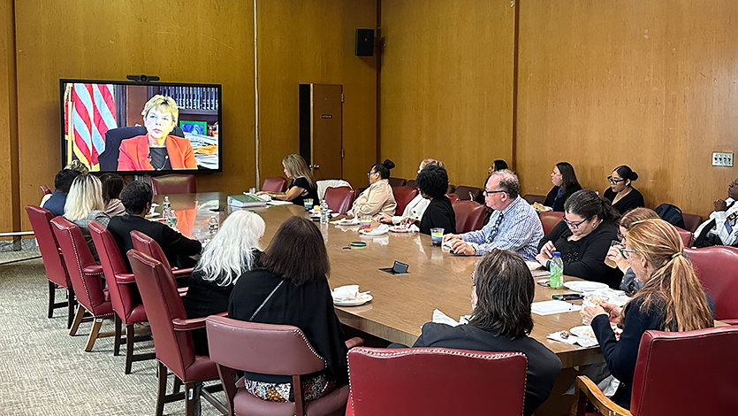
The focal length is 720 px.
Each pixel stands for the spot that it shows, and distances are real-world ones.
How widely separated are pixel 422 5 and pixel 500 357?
9754 mm

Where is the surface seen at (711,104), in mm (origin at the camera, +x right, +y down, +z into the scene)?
(3310, -994, 6949)

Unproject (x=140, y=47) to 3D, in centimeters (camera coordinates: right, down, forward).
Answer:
(-328, -230, 1033)

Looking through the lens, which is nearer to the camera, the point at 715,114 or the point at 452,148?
the point at 715,114

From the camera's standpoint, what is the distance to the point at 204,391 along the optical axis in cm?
366

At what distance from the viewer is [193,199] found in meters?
8.53

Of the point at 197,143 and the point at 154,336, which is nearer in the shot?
the point at 154,336

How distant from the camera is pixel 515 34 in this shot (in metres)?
9.35

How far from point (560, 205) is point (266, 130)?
5237 millimetres

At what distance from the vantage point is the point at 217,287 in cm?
372

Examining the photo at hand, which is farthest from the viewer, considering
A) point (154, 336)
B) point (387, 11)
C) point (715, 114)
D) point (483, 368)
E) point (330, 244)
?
point (387, 11)

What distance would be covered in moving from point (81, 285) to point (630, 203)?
5292mm

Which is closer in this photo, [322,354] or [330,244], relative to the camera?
[322,354]

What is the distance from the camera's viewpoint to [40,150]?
9.84 meters

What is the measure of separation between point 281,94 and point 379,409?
9.66 meters

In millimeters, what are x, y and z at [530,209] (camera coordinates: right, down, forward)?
(1083, 9, 4820)

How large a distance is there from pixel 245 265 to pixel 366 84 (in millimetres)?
8892

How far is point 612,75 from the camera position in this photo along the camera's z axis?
7996mm

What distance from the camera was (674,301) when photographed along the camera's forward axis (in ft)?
8.31

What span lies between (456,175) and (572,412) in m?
8.02

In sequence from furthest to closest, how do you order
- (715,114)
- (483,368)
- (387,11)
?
(387,11), (715,114), (483,368)

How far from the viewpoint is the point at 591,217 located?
4.22 m

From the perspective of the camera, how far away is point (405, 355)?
209 cm
